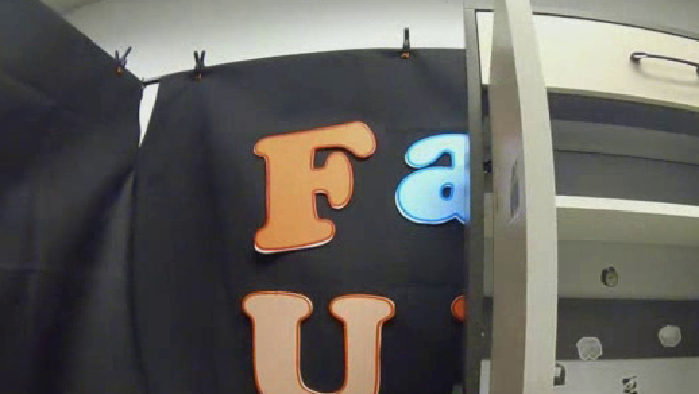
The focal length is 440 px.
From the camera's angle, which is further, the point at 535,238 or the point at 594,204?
the point at 594,204

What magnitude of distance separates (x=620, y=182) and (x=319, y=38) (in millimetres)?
1069

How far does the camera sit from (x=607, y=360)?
0.586 meters

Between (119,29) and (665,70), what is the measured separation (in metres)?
1.953

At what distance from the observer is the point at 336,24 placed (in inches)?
53.86

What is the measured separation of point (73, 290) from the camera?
2.766 feet

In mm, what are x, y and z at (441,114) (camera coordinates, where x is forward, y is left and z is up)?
(1093, -230, 252)

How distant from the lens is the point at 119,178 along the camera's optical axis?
1.112m

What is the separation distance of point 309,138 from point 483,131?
25.23 inches

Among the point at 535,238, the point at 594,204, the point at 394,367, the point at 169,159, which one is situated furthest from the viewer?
the point at 169,159

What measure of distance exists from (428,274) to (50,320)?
857 millimetres

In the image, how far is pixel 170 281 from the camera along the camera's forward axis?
1.044 m

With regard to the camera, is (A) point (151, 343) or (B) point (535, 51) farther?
(A) point (151, 343)

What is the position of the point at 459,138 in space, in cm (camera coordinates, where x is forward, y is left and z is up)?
(103.4, -26.2, 17.1)

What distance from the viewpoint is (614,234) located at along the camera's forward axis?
563 millimetres

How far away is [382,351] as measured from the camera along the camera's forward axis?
0.886 m

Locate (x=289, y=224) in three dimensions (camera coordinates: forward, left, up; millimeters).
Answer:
(1035, 145, -72)

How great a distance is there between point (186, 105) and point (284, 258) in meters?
0.644

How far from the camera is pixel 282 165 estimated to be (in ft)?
3.588

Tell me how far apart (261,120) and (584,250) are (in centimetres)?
89.1

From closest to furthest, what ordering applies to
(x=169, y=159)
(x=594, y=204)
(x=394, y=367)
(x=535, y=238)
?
(x=535, y=238)
(x=594, y=204)
(x=394, y=367)
(x=169, y=159)

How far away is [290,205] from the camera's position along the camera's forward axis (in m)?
1.050

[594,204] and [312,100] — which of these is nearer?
[594,204]
